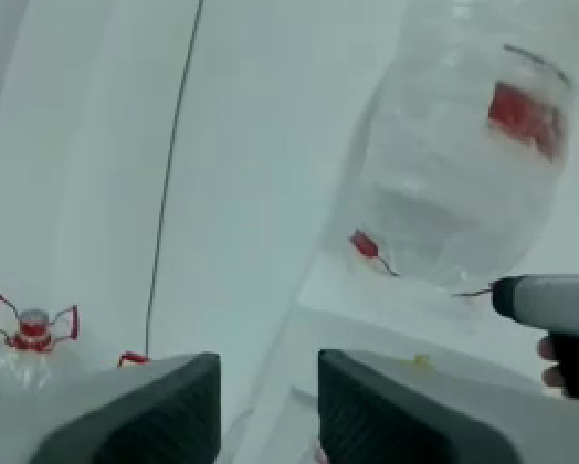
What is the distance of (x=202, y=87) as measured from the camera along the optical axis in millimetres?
595

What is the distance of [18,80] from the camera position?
48.4 cm

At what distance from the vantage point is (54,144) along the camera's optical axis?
62.3cm

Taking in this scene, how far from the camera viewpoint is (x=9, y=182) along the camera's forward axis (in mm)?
554

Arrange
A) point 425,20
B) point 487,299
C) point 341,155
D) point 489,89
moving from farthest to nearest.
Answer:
point 341,155
point 487,299
point 425,20
point 489,89

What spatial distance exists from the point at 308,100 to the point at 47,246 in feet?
2.289

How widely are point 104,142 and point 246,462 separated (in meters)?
0.660

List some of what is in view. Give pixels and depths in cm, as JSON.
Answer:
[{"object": "bottle", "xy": [485, 113], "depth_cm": 30.8}]

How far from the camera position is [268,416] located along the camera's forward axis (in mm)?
372

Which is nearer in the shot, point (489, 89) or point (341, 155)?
point (489, 89)

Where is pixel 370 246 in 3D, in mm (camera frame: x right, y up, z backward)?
(102, -19, -417)

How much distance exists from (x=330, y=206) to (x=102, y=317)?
1.912 feet

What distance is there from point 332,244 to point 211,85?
0.380 meters

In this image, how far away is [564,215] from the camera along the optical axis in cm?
52.9

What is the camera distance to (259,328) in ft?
2.135

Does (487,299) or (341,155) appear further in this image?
(341,155)

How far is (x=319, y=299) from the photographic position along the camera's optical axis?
35.3 cm

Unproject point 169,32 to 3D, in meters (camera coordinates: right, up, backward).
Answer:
(-0.248, 0.411, -0.587)
